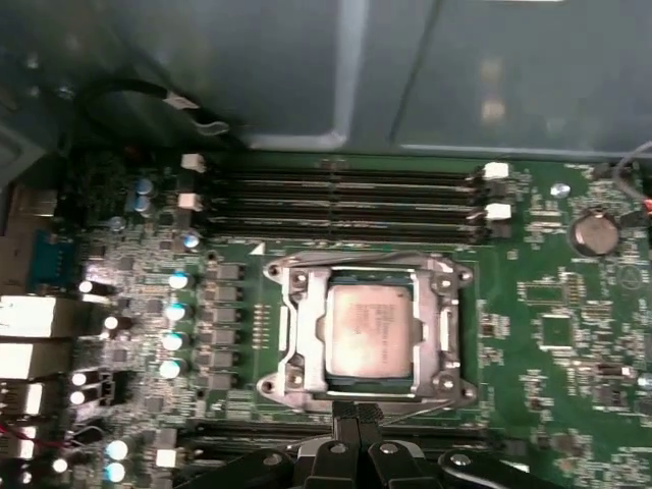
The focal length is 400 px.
what is distance of the point at column 284, row 220 to the camera
A. 9.9 cm B. 42.5 cm C. 20.5 cm

C

If I drew a straight line from the point at column 340, row 305 to the point at column 326, row 99, how long would it be?
A. 4.3 cm B. 9.3 cm

B

Checking: how far is the point at column 340, row 305 from my camera right now?
A. 35.9 cm B. 19.0 cm

B

